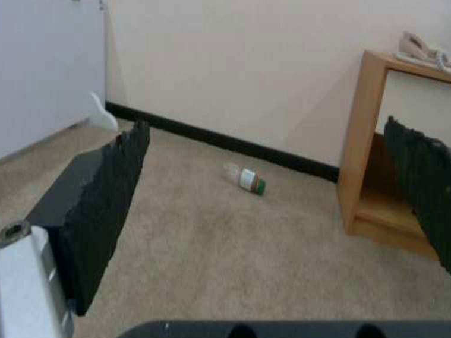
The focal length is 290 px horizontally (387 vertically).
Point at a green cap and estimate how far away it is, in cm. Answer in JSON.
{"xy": [259, 189], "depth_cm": 104.8}
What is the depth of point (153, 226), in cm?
81.7
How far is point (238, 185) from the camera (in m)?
1.08
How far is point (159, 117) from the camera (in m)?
1.34
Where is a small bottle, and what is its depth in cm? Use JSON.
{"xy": [245, 177], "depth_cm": 105.5}
